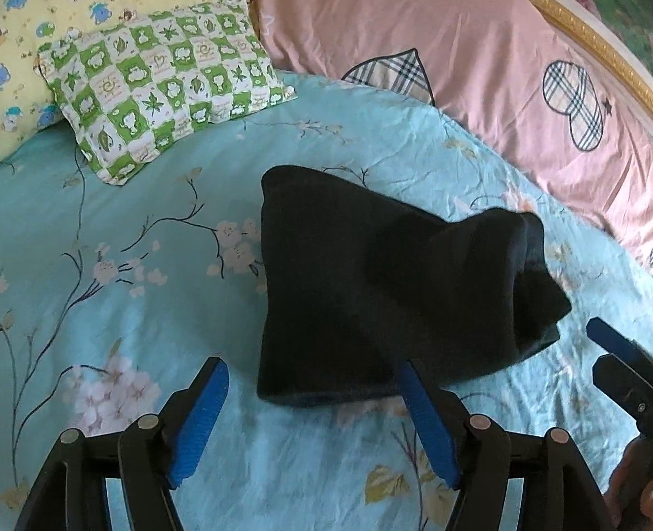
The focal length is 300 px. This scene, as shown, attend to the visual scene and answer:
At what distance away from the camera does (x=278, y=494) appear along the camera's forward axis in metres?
0.120

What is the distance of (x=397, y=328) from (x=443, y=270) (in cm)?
5.5

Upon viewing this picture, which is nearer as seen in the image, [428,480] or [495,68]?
[428,480]

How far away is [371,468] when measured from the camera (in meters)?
0.140

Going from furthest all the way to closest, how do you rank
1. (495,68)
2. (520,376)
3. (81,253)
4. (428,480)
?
(495,68) → (520,376) → (81,253) → (428,480)

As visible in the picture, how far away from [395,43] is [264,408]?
55.4 cm

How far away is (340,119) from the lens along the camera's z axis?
43.3 centimetres

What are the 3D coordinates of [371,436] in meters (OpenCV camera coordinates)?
(0.028, 0.101, 0.154)

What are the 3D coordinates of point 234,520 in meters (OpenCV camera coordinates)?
(-0.045, 0.127, 0.103)

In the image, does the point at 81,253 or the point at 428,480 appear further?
the point at 81,253

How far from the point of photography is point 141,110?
25.1cm

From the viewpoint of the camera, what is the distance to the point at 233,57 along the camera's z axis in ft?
1.085

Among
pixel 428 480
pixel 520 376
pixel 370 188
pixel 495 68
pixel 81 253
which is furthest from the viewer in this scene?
pixel 495 68

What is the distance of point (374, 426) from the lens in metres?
0.159

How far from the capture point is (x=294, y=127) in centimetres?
38.9

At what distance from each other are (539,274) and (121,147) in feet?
1.372

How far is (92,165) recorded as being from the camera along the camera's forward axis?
0.242 m

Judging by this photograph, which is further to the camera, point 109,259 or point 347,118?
point 347,118

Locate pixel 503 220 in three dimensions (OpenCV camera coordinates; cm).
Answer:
(14.0, -3.7, 20.5)

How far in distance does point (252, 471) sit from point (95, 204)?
264mm

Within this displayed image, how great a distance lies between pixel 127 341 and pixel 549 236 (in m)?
0.558

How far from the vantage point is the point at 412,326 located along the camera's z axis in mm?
157

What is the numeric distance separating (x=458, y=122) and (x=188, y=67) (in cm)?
45.5
